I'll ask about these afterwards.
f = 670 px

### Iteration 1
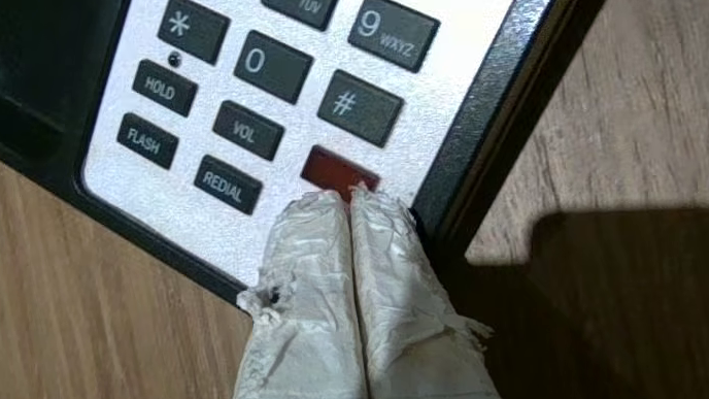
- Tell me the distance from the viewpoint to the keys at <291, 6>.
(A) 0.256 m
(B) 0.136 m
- B
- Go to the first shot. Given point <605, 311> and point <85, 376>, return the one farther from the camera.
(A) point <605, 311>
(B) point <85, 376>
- B
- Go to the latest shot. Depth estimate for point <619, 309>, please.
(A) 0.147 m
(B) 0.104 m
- A

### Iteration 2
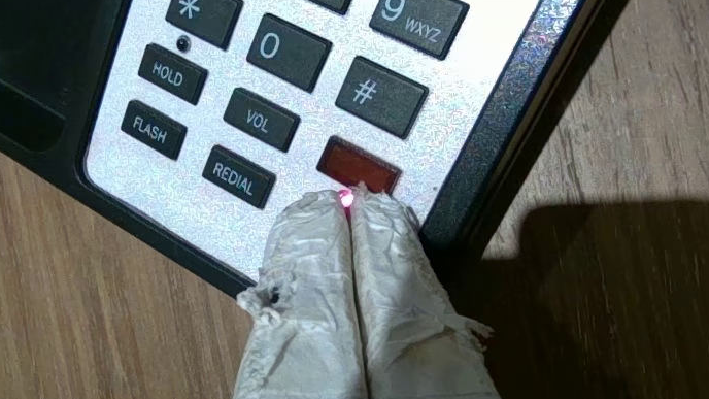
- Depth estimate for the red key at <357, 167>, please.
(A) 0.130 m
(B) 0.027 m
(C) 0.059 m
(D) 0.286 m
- A
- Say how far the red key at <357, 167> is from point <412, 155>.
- 0.011 m
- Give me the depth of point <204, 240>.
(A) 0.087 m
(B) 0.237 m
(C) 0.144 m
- C

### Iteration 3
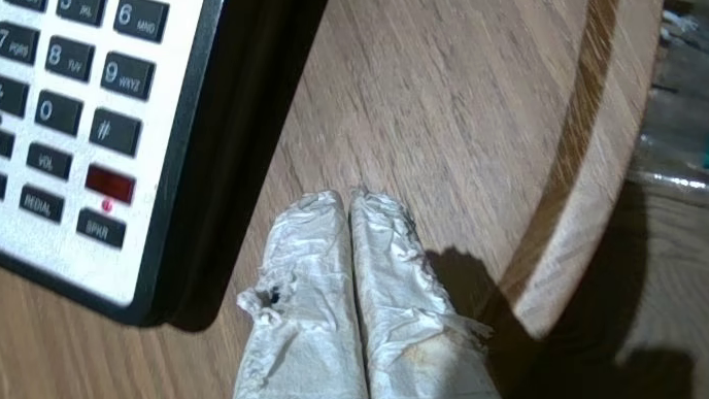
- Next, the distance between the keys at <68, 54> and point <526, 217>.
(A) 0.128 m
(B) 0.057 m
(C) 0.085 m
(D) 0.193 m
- A
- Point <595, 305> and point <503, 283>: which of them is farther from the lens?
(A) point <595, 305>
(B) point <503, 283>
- A

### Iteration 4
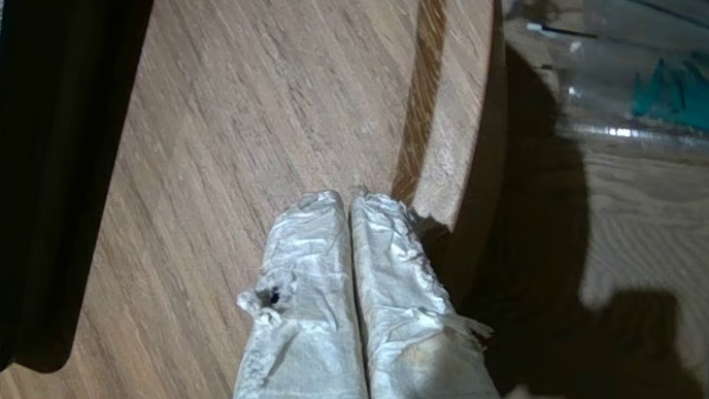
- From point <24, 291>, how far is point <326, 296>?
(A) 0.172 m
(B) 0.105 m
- B
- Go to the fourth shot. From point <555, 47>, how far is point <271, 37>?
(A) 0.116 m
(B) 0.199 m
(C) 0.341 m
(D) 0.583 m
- D
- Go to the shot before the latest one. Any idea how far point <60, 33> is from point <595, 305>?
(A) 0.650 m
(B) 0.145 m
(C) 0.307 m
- A
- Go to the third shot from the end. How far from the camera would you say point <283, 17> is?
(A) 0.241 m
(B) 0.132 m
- B
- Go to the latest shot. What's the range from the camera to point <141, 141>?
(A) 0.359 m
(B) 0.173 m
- B
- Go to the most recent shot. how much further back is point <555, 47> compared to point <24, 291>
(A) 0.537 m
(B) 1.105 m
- A
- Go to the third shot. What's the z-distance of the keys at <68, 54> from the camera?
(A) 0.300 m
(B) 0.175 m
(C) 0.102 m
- B
